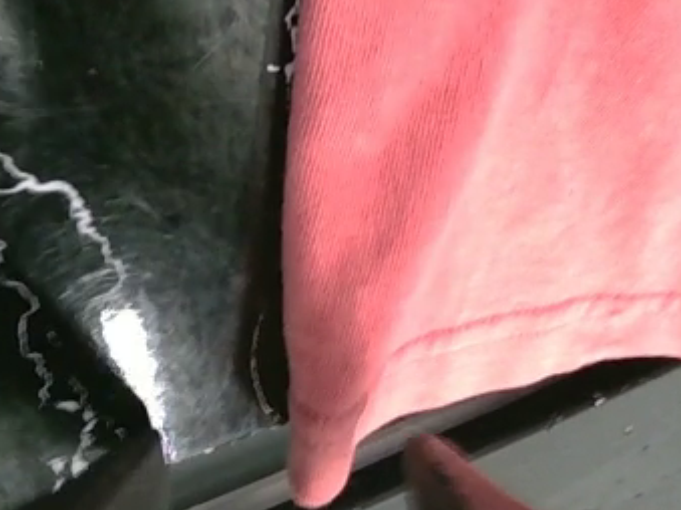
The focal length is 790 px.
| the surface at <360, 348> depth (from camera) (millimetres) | 141 |
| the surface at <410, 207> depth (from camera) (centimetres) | 13.5 |
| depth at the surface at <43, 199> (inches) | 4.3 |
